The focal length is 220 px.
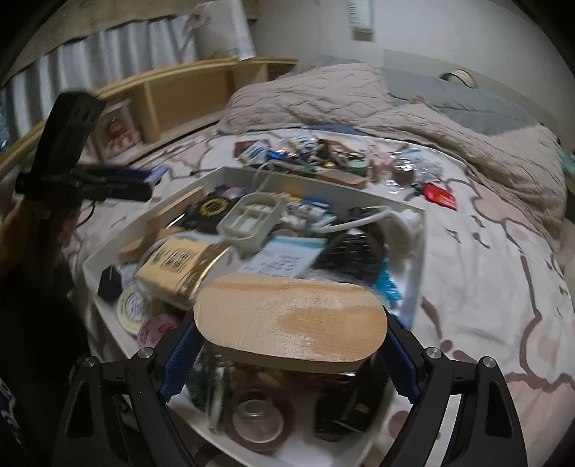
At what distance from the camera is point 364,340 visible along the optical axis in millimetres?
79

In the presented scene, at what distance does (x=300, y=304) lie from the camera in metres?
0.091

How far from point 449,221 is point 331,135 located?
41.0 cm

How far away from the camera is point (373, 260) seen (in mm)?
178

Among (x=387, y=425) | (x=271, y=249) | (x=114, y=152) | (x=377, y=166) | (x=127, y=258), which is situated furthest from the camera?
(x=114, y=152)

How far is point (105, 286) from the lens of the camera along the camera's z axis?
0.169 meters

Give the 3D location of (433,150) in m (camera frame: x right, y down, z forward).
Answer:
(0.347, -0.234, 0.413)

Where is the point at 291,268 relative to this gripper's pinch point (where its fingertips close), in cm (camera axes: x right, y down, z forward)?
(0.1, -2.0, 4.4)

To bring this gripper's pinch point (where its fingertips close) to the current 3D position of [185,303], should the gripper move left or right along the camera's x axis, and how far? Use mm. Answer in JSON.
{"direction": "left", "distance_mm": 69}

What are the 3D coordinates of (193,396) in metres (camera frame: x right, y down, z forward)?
(-0.063, 0.097, 0.112)

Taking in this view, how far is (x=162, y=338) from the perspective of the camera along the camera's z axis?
77 millimetres

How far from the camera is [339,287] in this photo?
9.8cm

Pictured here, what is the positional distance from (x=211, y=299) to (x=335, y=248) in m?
0.117

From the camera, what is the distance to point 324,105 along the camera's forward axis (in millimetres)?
658

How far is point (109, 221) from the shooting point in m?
0.306

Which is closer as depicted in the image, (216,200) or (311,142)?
(216,200)

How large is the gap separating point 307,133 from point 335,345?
2.063 feet

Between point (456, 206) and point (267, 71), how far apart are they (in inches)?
46.52

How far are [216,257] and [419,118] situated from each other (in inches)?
27.44

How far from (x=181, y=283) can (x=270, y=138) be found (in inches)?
21.90

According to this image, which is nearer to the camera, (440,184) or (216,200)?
(216,200)

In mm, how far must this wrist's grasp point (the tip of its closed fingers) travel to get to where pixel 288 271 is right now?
46

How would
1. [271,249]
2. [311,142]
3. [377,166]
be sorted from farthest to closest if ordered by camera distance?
[311,142], [377,166], [271,249]

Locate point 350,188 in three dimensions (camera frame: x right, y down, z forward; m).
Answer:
(0.074, -0.072, 0.256)

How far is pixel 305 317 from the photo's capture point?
8.7 cm

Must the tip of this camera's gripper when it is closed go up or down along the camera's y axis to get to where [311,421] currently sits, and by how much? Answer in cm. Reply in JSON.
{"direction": "down", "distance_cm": 7.9}

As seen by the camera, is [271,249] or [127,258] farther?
[127,258]
